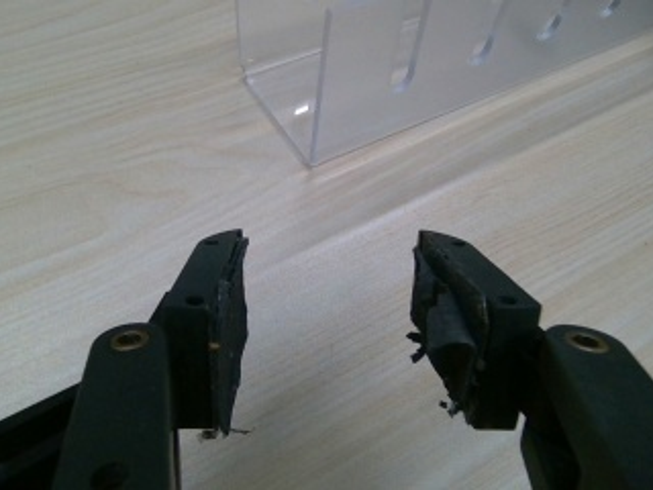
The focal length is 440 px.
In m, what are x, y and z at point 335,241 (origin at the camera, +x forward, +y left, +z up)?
(0.180, -0.003, 0.001)

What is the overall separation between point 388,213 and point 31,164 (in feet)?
0.514

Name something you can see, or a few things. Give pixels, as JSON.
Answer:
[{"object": "clear plastic rack", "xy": [403, 62]}]

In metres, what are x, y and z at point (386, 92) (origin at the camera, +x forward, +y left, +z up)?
(0.183, -0.024, 0.062)

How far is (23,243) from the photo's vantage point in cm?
16.4

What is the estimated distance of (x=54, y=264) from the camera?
0.161 meters

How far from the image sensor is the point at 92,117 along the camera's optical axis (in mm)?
201

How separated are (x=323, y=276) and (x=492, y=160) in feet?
0.335

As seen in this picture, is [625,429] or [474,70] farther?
[474,70]

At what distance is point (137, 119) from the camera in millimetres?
203

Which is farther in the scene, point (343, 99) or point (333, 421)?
point (343, 99)

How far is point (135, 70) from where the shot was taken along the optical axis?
0.220 m

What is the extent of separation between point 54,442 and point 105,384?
1.3 cm

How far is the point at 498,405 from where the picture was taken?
0.079 m

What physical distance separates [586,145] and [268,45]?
0.529 feet

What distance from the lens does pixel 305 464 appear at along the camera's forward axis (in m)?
0.136

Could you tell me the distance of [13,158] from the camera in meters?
0.185

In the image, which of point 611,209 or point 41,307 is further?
point 611,209
